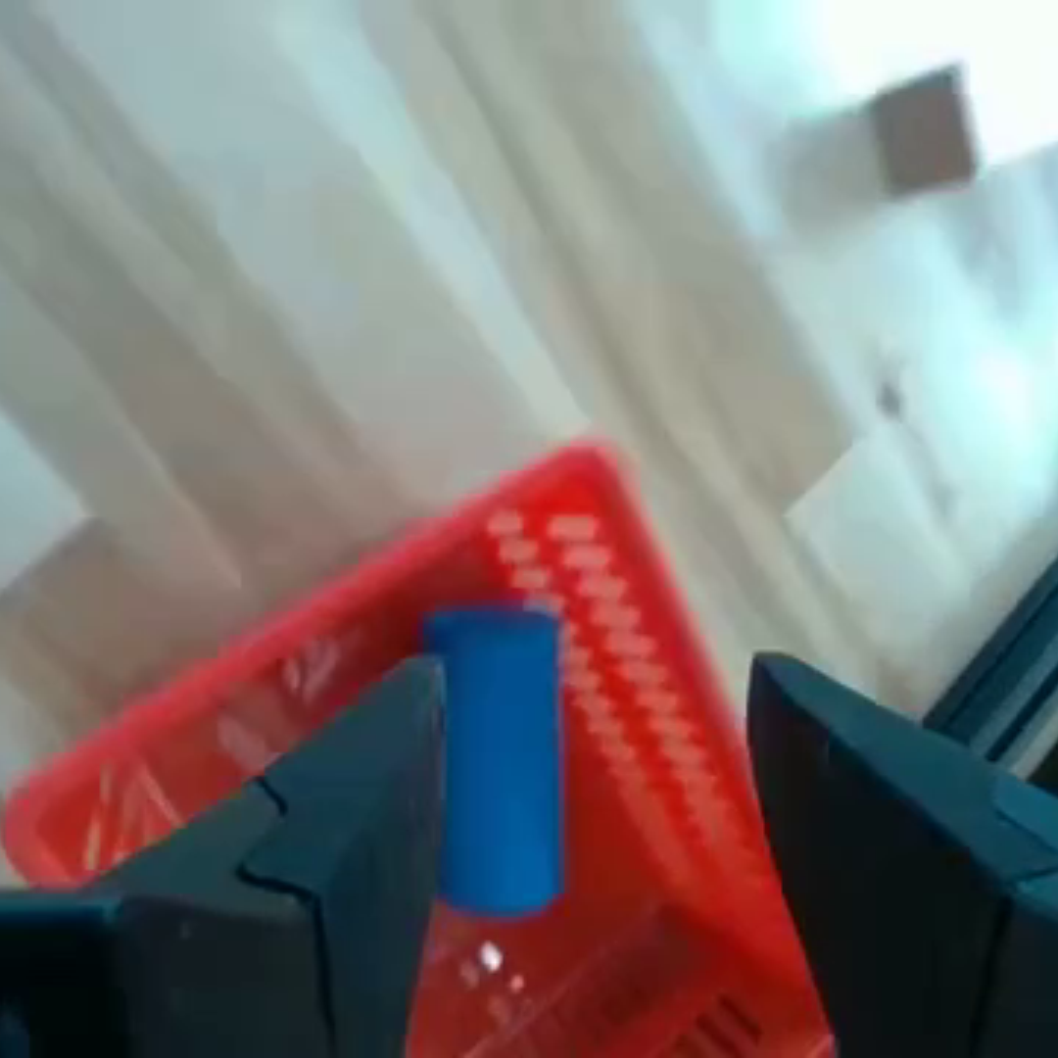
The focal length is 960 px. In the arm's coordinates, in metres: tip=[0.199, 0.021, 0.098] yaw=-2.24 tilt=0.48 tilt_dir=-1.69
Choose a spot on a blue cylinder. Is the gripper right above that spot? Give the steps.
Blue cylinder: at (495, 645)
Spot straight below the gripper: (363, 563)
Gap right in the image ≈ 0.020 m
Gap up in the image ≈ -0.014 m
Image right, in the arm's axes = (cos(yaw), sin(yaw)) = (cos(-2.24), sin(-2.24)) = (-0.620, -0.784)
Image up, in the arm's axes = (-sin(yaw), cos(yaw)) = (0.784, -0.620)
Move = gap right × image right + gap up × image up = 0.020 × (-0.620, -0.784) + (-0.014) × (0.784, -0.620) = (-0.023, -0.007) m
New position = tip + move = (0.199, 0.021) + (-0.023, -0.007) = (0.176, 0.014) m
Distance to move = √((-0.023)² + (-0.007)²) = 0.024 m
Lined up (within 0.02 m)? 0.024 ≥ 0.02, so no
